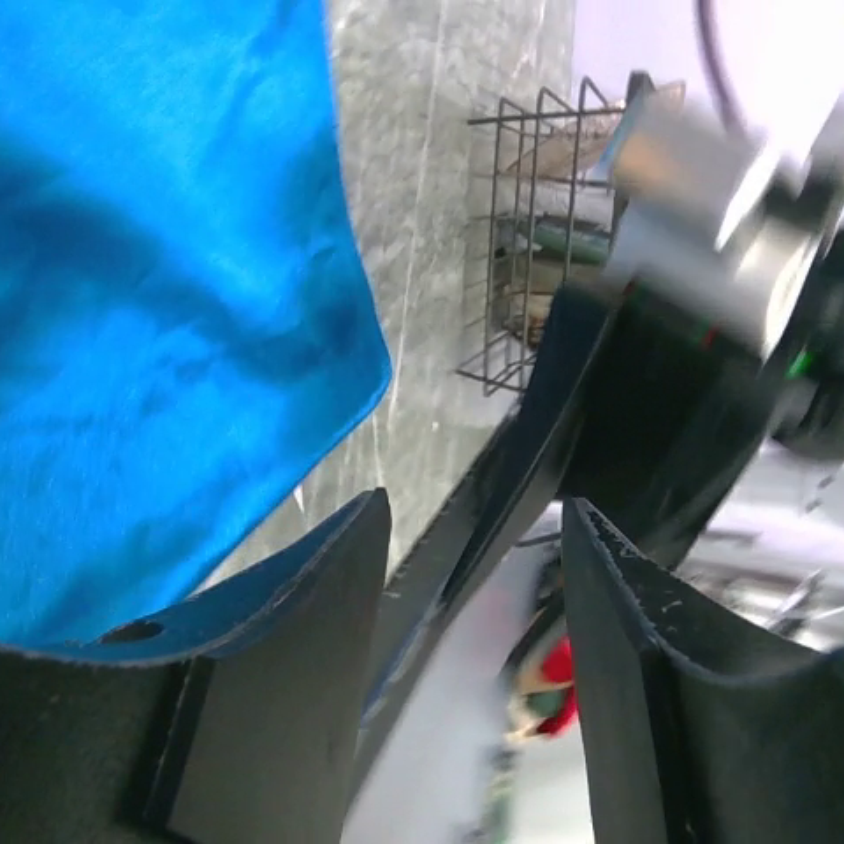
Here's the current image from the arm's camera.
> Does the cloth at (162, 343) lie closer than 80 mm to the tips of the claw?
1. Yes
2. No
2
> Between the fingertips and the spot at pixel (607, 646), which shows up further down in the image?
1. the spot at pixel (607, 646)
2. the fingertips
1
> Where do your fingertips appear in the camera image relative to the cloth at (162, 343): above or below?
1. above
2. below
2
